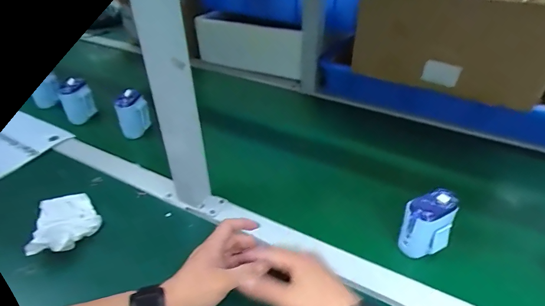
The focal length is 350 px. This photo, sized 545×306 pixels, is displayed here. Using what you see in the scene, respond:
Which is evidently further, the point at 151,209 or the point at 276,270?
the point at 151,209

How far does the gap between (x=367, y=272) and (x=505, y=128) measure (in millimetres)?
477

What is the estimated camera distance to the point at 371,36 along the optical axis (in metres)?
0.71

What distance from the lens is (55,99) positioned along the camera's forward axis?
801mm

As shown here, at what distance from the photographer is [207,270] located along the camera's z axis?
39.5 centimetres

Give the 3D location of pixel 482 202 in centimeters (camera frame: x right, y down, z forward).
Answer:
(33.9, 8.0, 56.8)

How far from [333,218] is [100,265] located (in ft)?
1.38

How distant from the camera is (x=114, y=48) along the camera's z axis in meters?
1.27

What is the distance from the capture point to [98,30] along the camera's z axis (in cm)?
124.0

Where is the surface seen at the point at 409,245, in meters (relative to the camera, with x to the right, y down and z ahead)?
(0.184, 0.125, 0.474)

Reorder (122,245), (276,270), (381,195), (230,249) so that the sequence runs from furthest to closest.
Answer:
(122,245), (381,195), (230,249), (276,270)

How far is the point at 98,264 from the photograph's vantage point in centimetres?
62.7

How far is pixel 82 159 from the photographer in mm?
708

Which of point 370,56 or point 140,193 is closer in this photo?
point 140,193

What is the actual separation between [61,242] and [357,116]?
60.3 cm

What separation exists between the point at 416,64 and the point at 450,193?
0.37 metres

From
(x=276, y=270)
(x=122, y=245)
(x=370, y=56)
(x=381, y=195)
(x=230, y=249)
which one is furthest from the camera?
(x=370, y=56)

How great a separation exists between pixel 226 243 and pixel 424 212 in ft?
0.83

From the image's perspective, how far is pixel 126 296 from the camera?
37.2 centimetres

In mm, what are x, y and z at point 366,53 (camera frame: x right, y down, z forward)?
(194, -206, 728)

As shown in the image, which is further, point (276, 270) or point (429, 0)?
point (429, 0)

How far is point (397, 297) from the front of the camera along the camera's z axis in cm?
42.5

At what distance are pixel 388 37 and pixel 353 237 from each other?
1.347 feet
